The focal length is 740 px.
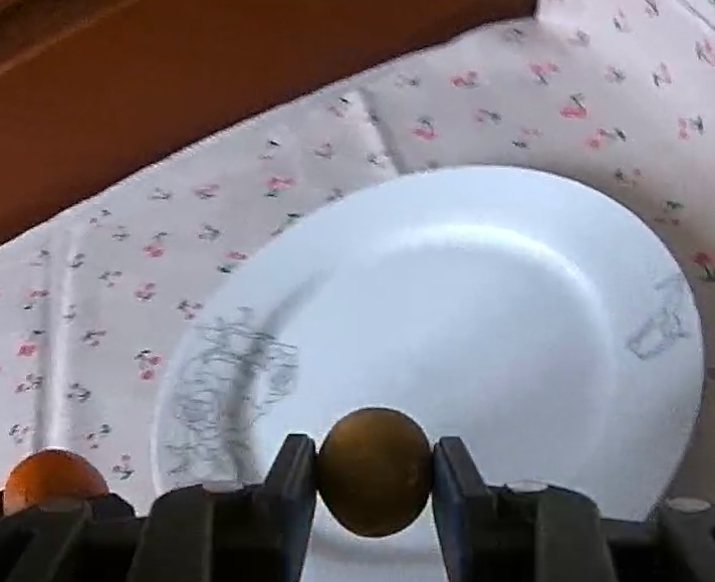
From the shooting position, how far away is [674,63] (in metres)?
0.308

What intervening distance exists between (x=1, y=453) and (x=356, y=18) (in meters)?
0.295

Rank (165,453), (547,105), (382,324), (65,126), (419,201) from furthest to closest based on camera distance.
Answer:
(65,126)
(547,105)
(419,201)
(382,324)
(165,453)

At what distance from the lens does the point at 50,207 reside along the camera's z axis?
44.2 cm

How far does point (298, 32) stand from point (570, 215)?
198 mm

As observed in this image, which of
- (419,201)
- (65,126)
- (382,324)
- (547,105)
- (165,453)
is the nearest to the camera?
(165,453)

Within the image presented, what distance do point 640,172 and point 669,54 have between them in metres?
0.061

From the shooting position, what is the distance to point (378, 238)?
1.048ft

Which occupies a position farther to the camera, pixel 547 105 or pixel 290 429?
pixel 547 105

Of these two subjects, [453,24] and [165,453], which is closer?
[165,453]

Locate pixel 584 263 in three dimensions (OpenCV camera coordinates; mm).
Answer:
(85, -10, 270)

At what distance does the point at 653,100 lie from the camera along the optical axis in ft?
1.066

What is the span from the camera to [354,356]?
0.286 meters

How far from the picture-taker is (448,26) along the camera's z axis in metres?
0.411

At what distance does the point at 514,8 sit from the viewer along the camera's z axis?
0.407 meters

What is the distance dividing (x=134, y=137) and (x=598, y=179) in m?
0.265

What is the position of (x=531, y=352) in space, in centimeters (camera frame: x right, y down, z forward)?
(6.1, 2.2, 25.9)

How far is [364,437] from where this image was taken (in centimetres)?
13.5

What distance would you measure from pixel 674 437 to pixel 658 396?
0.057 feet

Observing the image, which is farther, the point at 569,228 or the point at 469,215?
the point at 469,215

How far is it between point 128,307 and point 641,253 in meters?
0.242

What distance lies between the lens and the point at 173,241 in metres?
0.383

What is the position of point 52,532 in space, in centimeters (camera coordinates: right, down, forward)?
(-3.7, 3.0, 8.3)
